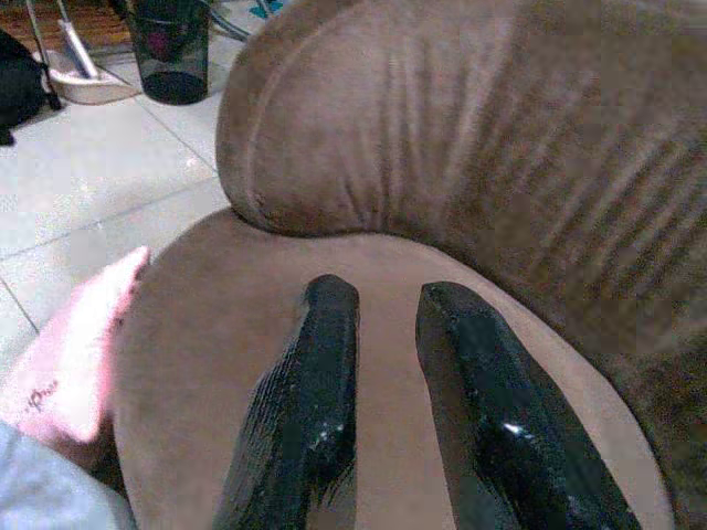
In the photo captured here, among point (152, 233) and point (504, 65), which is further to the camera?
point (152, 233)

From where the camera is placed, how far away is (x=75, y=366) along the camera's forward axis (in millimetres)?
489

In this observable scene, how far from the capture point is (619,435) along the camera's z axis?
51.8cm

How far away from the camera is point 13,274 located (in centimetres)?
87.7

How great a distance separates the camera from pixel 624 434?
0.52 metres

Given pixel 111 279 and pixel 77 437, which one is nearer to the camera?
pixel 77 437

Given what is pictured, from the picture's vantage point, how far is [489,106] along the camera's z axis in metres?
0.54

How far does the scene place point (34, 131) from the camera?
115.5 centimetres

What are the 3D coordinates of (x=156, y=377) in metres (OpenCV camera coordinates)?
(-0.193, 0.112, 0.436)

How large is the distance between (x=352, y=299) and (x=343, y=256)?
1.648 ft

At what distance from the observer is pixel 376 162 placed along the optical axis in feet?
1.86

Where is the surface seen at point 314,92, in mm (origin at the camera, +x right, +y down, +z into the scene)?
(-44, -191, 499)

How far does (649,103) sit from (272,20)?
0.43m

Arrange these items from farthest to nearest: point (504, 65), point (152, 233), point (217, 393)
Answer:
point (152, 233) → point (504, 65) → point (217, 393)

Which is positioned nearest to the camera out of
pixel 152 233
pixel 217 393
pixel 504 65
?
pixel 217 393

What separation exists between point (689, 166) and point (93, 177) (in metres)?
1.17

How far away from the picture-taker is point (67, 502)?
38.4 centimetres

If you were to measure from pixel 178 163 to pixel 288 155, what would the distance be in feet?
2.56

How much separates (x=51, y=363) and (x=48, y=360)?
0.42 inches

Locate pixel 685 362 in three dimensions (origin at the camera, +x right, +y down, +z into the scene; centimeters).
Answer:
(36.5, 11.0, 48.8)

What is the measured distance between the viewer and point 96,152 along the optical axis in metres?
1.15

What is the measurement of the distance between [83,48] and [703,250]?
1.47 metres
